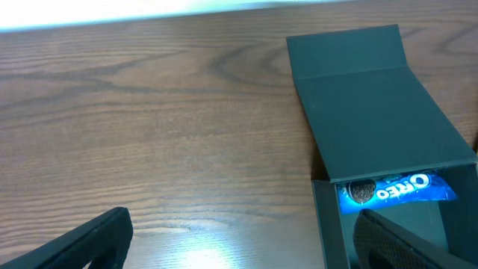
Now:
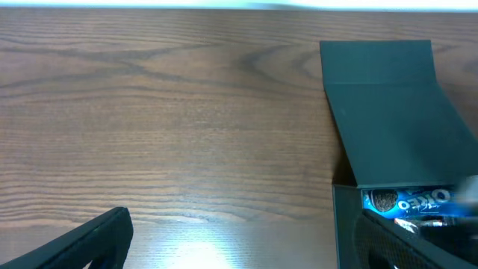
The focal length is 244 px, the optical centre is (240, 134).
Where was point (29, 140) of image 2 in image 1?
[3, 167]
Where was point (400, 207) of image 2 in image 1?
[379, 196]
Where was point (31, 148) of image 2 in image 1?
[6, 175]
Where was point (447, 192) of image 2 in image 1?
[425, 176]
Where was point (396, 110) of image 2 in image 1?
[367, 99]
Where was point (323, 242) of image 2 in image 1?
[307, 239]
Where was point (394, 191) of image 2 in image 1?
[372, 181]
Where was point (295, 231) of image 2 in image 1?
[278, 231]
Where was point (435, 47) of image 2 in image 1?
[403, 31]
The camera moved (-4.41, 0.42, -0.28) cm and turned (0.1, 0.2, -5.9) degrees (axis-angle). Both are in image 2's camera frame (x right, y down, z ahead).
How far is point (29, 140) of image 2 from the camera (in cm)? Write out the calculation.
In image 1: (3, 167)
Lens distortion: small
Without the rotation = (3, 167) rotated by (-0.1, -0.2, 5.9) degrees = (-1, 143)
Parallax in x = -1 - 29 = -30 px
Pixels from centre = -1 - 240 = -241 px
Depth = (focal length × move right - pixels from centre × move ahead) / parallax = (244 × (-4.41) - (-241) × (-0.28)) / (-30) = (-1076.04 - 67.48) / (-30) = -1143.52 / (-30) = 38.1 cm
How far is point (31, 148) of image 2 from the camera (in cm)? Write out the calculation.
In image 1: (6, 175)
Lens distortion: small
Without the rotation = (6, 175) rotated by (-0.1, -0.2, 5.9) degrees = (1, 151)
Parallax in x = 1 - 31 = -30 px
Pixels from centre = 1 - 240 = -239 px
Depth = (focal length × move right - pixels from centre × move ahead) / parallax = (244 × (-4.41) - (-239) × (-0.28)) / (-30) = (-1076.04 - 66.92) / (-30) = -1142.96 / (-30) = 38.1 cm
